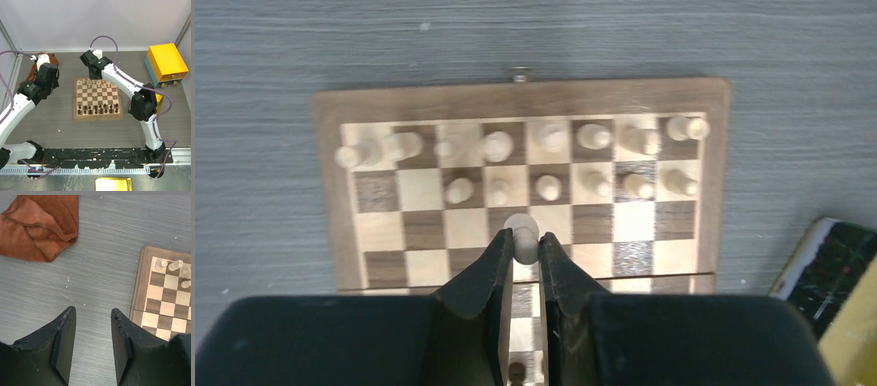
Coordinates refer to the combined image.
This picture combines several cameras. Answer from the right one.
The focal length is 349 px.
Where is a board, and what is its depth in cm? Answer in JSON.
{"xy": [331, 193], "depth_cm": 24.5}
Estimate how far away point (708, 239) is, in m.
0.260
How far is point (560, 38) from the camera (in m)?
0.254
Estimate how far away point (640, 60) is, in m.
0.259
